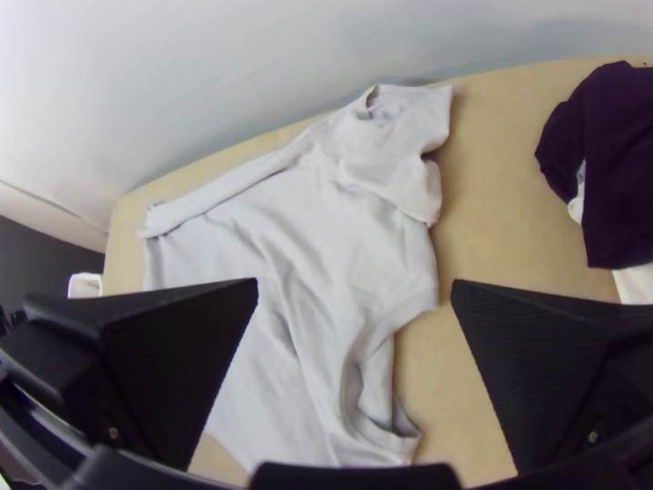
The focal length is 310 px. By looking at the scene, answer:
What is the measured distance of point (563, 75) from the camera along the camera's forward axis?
261 millimetres

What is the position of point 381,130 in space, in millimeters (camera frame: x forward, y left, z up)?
(372, -69, 145)

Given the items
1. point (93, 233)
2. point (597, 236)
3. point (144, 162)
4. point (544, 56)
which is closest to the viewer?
point (597, 236)

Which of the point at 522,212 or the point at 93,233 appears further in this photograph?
the point at 93,233

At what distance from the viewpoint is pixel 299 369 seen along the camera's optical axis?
1.165ft

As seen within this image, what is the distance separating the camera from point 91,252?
133.6 centimetres

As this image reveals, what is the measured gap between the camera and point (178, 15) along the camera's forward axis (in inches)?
11.12

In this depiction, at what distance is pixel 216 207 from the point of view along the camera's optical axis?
49.3 cm

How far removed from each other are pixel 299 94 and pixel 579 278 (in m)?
0.450

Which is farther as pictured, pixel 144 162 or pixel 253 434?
pixel 144 162

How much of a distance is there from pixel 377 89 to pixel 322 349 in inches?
13.77

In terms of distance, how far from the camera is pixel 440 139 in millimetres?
331

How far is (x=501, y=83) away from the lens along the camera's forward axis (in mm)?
303

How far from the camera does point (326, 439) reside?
318 millimetres

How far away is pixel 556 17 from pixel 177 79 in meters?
0.570

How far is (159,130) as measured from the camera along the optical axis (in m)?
0.503

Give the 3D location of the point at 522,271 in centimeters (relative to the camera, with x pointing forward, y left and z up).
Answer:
(26.0, -18.9, -3.1)

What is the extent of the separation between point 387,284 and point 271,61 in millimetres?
334

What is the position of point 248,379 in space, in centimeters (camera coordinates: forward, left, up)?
(38.8, 10.9, -18.4)

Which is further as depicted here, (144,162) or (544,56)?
(144,162)

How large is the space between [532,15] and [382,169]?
12.18 inches

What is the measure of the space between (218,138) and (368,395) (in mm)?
494

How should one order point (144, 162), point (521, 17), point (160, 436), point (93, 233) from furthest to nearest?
point (93, 233)
point (144, 162)
point (521, 17)
point (160, 436)
